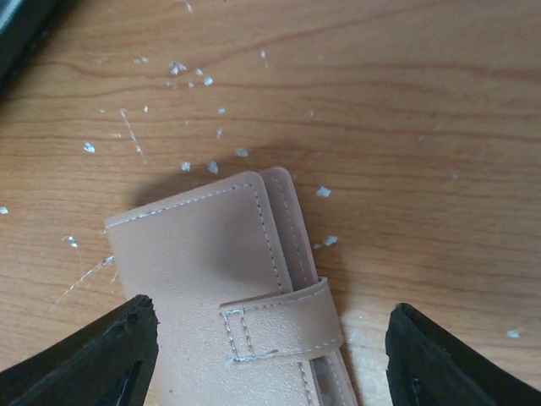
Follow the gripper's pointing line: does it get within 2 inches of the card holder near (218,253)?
yes

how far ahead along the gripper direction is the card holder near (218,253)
23 millimetres from the fingertips.

